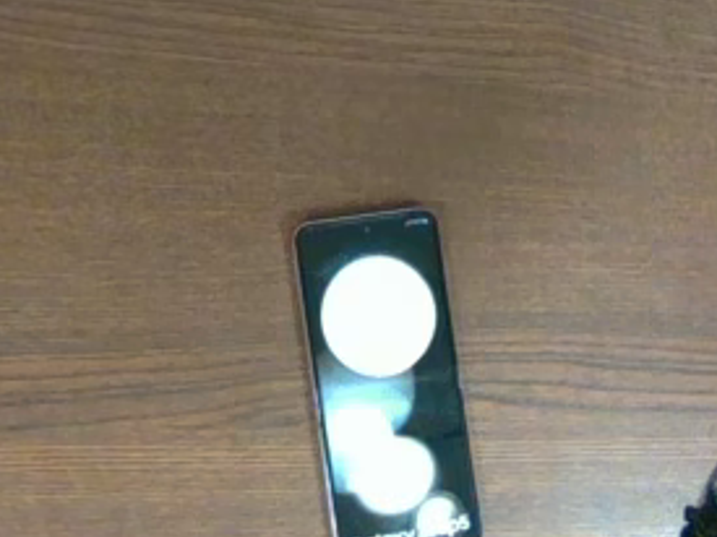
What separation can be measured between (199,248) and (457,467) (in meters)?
0.161

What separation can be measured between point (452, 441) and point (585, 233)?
12.7cm

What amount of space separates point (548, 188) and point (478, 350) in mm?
91

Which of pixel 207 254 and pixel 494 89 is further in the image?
pixel 494 89

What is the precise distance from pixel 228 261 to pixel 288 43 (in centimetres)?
11.0

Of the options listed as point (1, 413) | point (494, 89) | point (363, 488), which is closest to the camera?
point (1, 413)

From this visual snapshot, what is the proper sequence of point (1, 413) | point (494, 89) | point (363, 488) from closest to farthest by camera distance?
point (1, 413), point (363, 488), point (494, 89)

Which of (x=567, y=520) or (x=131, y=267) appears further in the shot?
(x=567, y=520)

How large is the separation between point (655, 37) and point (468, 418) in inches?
9.01

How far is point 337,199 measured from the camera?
40.6 cm

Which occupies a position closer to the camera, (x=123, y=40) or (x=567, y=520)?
(x=123, y=40)

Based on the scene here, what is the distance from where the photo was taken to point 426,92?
421 mm

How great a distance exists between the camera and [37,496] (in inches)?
14.37

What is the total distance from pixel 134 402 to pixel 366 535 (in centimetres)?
12.3

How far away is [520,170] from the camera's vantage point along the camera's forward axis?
0.434 m

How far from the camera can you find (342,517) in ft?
1.303

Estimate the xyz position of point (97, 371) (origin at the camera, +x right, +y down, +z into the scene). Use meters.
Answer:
(-0.116, 0.045, 0.373)

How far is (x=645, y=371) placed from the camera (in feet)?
1.474

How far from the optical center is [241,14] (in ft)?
1.301

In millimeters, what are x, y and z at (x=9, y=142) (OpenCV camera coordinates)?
(-155, -56, 366)

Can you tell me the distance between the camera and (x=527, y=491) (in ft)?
1.406

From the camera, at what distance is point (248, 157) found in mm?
395

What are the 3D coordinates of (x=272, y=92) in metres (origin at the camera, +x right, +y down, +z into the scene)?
(-0.041, -0.084, 0.399)
